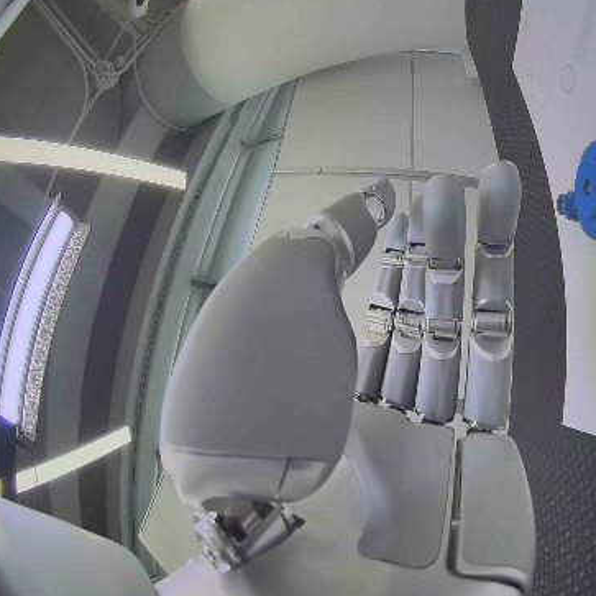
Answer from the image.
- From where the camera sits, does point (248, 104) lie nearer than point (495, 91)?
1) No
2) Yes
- 1) No
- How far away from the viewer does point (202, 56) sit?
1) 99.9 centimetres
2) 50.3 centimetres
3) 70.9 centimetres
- 1) 99.9 centimetres
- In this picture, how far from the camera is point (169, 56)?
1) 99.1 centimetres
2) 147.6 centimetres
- 1) 99.1 centimetres
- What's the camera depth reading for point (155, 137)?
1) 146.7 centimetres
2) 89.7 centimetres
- 1) 146.7 centimetres
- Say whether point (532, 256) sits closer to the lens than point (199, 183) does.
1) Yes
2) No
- 1) Yes
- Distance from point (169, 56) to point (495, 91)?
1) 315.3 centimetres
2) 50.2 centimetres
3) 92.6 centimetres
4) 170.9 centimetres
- 4) 170.9 centimetres
